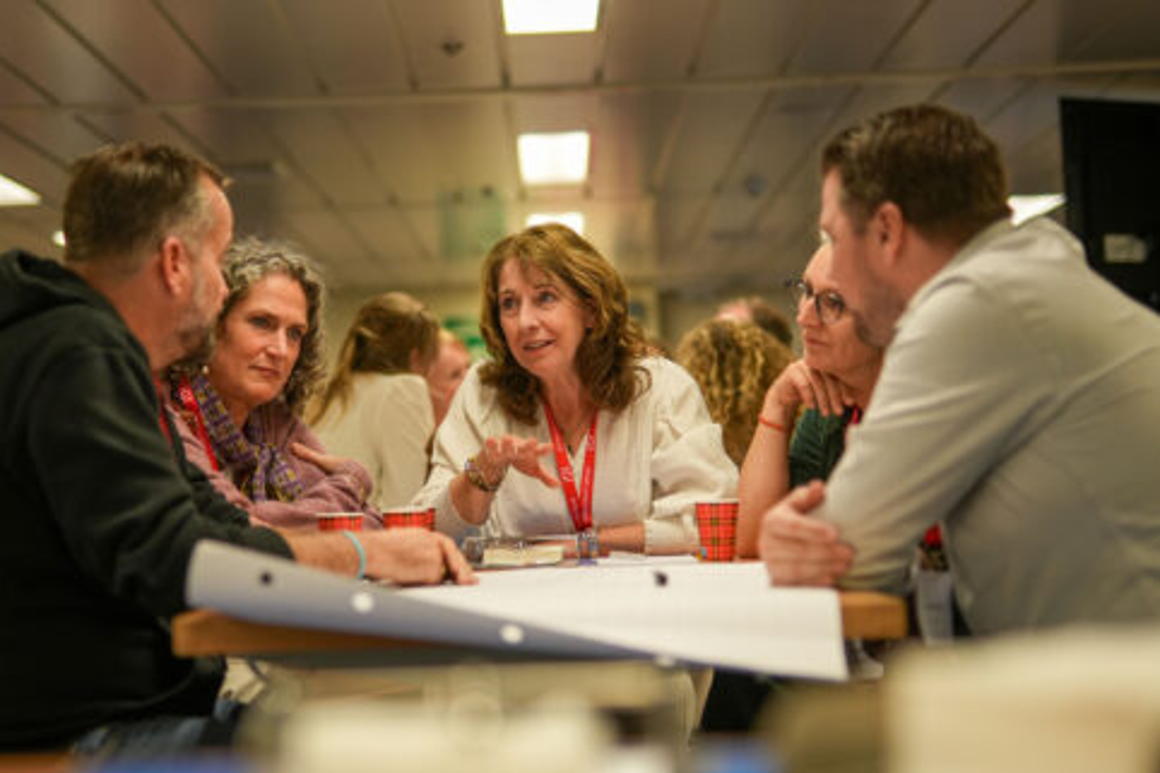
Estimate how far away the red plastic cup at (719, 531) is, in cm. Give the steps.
Edges: (716, 500), (716, 561)
True size ≈ 11.5 cm
Size in pixels = 561 - 500 = 61 px
Focal length ≈ 1240 px
Depth = focal length * true size / size in pixels = 1240 * 11.5 / 61 = 233.8 cm
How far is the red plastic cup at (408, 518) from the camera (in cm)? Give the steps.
Edges: (380, 517), (434, 518)
True size ≈ 9.8 cm
Size in pixels = sqrt((434 - 380)^2 + (518 - 517)^2) = 54 px
Depth = focal length * true size / size in pixels = 1240 * 9.8 / 54 = 225.0 cm
